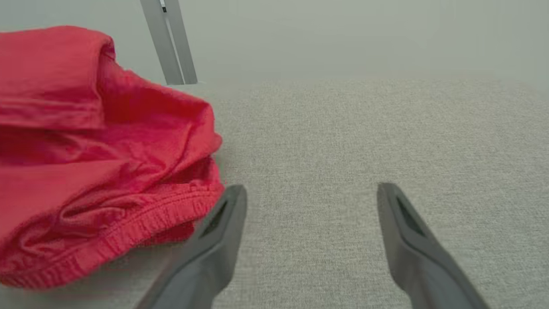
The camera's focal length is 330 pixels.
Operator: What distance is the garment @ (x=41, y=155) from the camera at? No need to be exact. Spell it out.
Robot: Two hundred fifteen millimetres
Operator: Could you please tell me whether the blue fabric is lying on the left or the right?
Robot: The fabric on the left is red, not blue.
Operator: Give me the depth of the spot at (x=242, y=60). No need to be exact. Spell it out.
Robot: Seven hundred eighty-five millimetres
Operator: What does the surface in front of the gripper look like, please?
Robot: A plain, grey, textured surface.
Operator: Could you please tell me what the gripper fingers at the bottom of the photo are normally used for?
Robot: They are normally used for grasping and holding objects.
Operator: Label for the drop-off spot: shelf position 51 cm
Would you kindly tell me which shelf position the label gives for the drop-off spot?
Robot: The label gives a shelf position of 51 cm.
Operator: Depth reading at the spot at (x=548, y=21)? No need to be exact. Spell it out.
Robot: Seven hundred two millimetres
